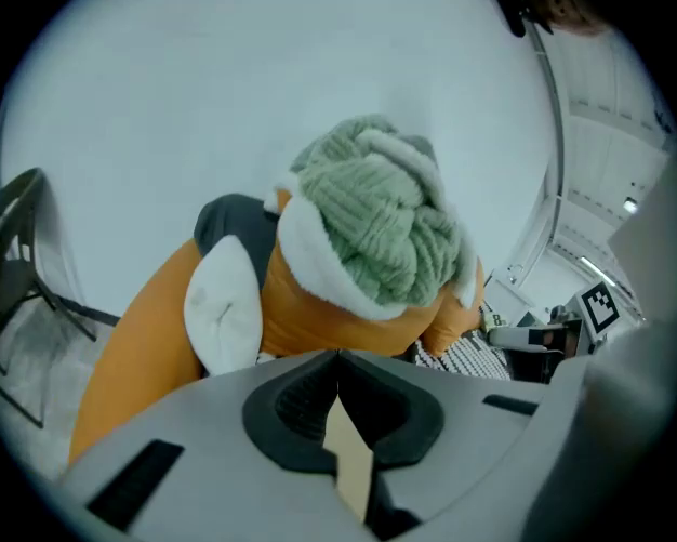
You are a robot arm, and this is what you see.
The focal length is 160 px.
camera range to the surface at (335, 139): 0.220m
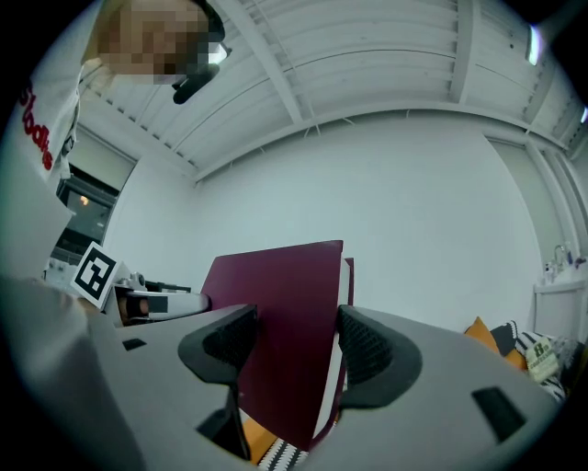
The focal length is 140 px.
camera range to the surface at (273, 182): 1.357m
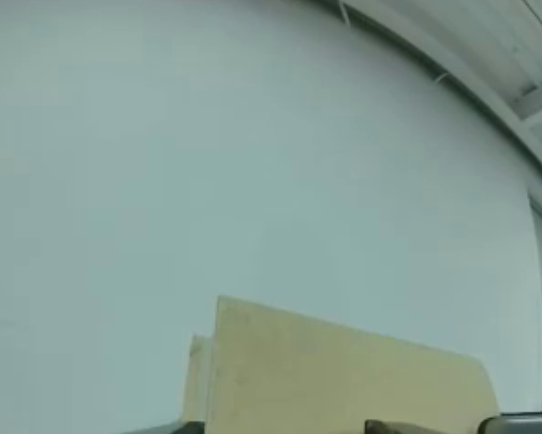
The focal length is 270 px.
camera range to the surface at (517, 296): 1.116m
